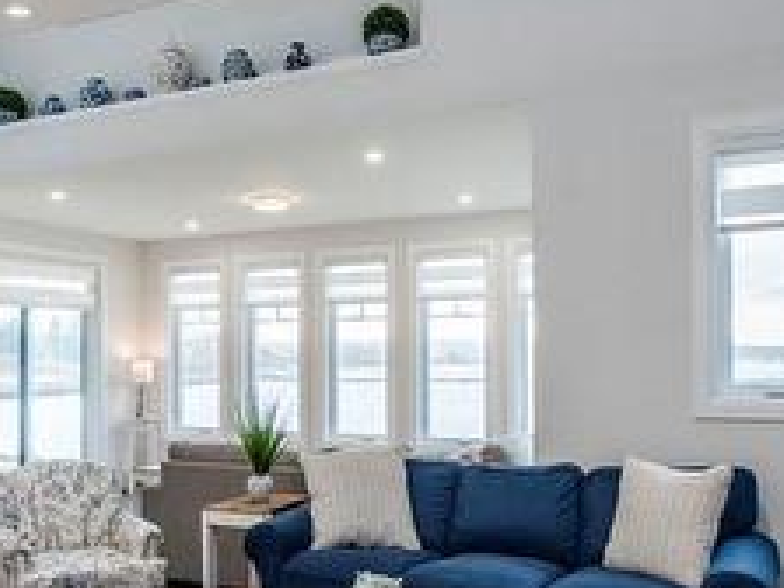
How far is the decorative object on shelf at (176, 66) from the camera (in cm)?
568.0
